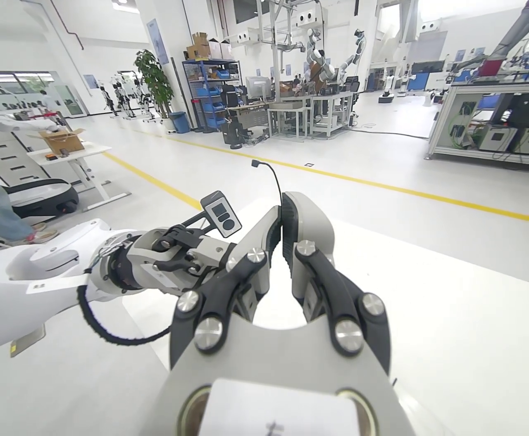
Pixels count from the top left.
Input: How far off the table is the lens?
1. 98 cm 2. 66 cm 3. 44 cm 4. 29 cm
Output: 3.
